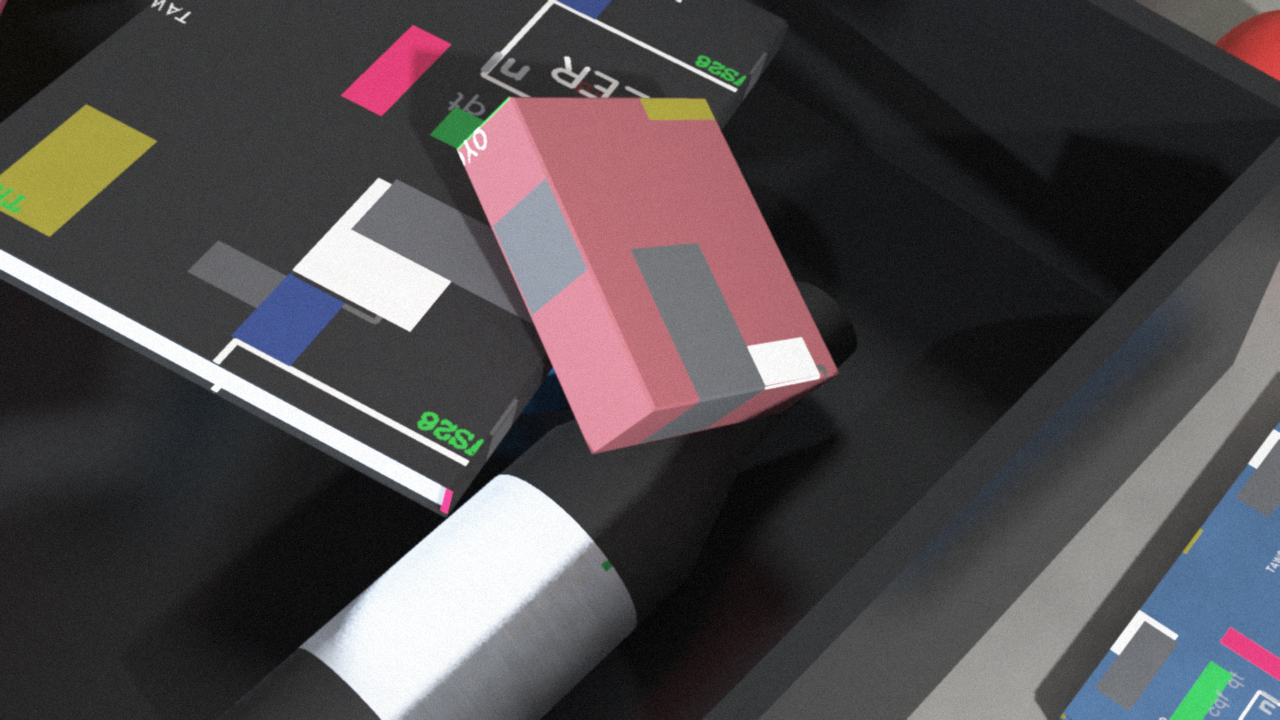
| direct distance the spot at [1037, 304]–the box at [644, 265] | 7.5 inches |
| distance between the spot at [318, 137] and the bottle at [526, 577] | 5.5 inches |
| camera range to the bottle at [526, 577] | 17.9 inches |
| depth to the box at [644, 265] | 17.3 inches |
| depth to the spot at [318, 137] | 18.9 inches |
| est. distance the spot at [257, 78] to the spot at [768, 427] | 7.3 inches |
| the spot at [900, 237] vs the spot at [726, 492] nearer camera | the spot at [726, 492] |
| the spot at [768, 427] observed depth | 20.1 inches |
